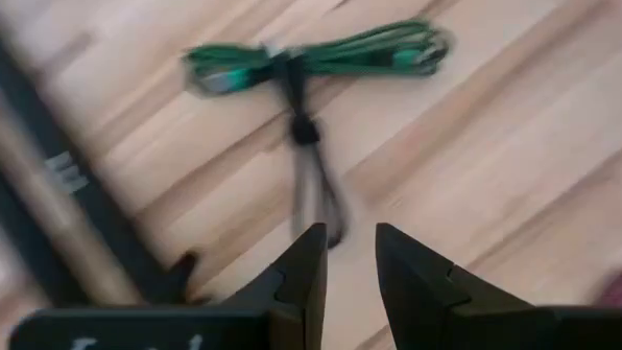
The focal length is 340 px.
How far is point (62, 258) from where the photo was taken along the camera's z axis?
0.222 meters

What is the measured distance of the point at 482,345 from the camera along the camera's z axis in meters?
0.048

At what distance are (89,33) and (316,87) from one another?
0.542ft

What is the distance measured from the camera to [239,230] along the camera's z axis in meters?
0.224

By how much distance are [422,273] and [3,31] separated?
1.061 feet

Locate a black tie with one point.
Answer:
(304,130)

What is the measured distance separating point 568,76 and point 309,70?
0.540 ft

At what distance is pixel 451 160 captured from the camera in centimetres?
21.3

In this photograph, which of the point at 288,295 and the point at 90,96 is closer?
the point at 288,295

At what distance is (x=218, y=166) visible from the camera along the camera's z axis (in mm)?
228

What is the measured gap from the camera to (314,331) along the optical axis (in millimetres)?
73

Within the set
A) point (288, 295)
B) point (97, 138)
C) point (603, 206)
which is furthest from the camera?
point (97, 138)

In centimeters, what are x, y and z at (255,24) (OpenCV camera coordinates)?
(-3.7, -10.1, 23.0)

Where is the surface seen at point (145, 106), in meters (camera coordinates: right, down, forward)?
(-0.113, -0.047, 0.235)

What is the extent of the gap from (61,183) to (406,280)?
0.234 metres

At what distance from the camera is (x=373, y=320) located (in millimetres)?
213

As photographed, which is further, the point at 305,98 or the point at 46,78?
the point at 46,78

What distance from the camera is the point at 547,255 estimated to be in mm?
204
